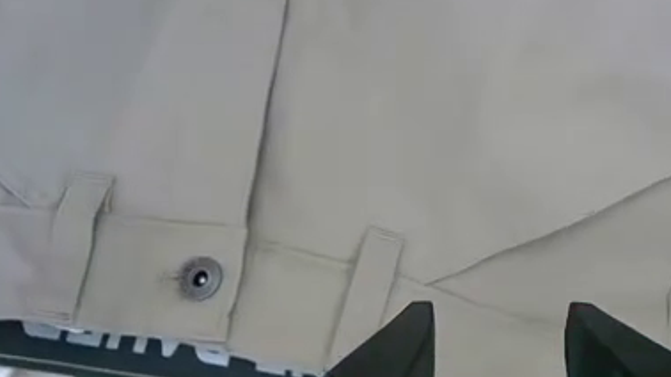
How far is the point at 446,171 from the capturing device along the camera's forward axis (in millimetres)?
240

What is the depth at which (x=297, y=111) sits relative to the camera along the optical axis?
243mm

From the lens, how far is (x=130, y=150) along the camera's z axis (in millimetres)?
245

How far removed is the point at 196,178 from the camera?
240 mm

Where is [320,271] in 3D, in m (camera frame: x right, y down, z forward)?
(-0.005, 0.033, 0.230)

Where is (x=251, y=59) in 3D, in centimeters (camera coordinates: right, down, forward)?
(-3.3, -5.2, 24.6)

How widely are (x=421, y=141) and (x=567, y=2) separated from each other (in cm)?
9.9

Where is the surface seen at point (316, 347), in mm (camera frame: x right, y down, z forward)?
(-7, 61, 223)

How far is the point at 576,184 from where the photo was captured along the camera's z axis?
24.2 cm

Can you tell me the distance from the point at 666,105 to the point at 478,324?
14.1cm

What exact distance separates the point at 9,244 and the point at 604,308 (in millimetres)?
237

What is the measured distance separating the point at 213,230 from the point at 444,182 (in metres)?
0.095

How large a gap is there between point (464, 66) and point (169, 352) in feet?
0.549

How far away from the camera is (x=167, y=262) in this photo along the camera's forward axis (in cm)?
23.2

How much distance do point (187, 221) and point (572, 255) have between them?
0.160 m

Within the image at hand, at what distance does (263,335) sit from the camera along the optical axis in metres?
0.225

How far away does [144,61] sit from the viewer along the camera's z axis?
25.3 cm

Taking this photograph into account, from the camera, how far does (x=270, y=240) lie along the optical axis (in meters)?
0.234
